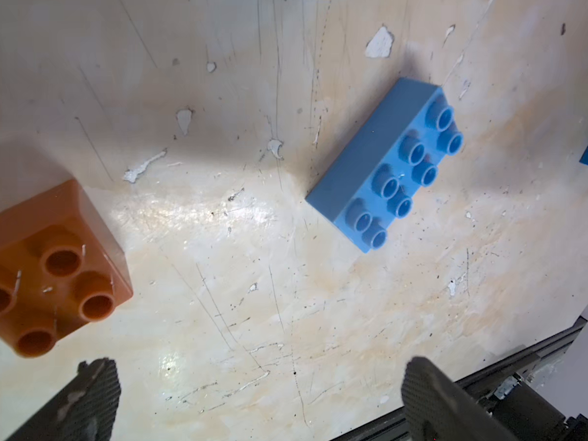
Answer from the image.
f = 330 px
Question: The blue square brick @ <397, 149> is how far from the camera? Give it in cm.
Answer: 12.7cm

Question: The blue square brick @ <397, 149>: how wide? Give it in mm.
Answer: 37mm

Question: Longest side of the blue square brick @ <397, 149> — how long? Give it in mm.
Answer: 62mm

